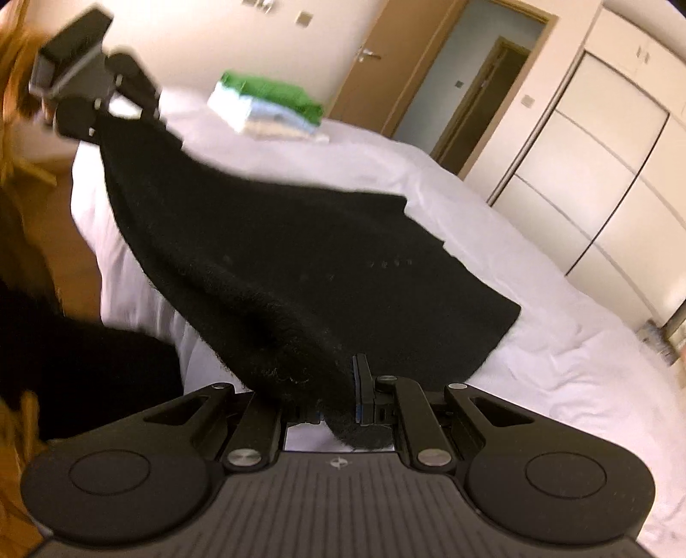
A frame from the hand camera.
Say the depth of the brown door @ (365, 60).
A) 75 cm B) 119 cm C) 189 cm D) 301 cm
C
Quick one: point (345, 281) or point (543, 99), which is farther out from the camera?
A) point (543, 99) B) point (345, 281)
A
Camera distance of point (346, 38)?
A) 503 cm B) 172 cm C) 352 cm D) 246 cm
B
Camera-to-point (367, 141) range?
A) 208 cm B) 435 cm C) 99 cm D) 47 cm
C
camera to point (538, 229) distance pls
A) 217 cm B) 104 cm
A
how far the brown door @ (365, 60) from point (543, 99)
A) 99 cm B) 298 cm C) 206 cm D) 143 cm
D
